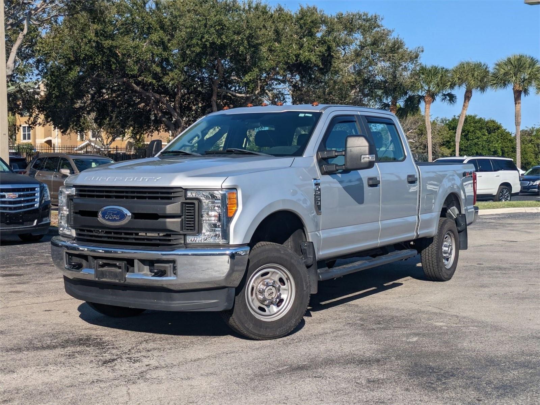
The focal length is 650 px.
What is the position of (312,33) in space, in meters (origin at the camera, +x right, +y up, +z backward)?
(2.21, 8.88, -34.25)

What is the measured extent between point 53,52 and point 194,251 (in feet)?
87.8

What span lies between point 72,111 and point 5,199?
2433cm

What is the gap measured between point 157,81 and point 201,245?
2789 centimetres

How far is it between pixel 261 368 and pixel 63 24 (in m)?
27.9

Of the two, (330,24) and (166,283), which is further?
(330,24)

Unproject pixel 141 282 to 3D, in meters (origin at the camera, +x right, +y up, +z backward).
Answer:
(-1.04, -0.66, -5.29)

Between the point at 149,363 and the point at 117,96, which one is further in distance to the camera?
the point at 117,96

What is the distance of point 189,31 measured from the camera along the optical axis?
29094 mm

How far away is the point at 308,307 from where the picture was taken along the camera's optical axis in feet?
23.5

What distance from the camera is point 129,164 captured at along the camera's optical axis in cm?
623

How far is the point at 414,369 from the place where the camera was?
193 inches

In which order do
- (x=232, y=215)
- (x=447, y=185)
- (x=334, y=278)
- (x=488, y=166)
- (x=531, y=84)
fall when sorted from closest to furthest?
(x=232, y=215) < (x=334, y=278) < (x=447, y=185) < (x=488, y=166) < (x=531, y=84)

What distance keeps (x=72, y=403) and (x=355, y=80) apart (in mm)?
38313

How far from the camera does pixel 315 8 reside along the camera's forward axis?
35625 mm

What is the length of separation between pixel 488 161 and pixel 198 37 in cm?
1360

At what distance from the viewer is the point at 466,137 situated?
249 feet

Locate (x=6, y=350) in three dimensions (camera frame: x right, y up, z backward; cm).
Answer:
(-219, -123, -541)

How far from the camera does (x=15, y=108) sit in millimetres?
35375

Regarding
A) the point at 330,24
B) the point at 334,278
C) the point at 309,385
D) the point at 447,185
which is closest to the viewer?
the point at 309,385

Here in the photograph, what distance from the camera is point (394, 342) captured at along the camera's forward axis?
5.69 meters

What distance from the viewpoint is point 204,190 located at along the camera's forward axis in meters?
5.29

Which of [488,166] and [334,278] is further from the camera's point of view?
[488,166]
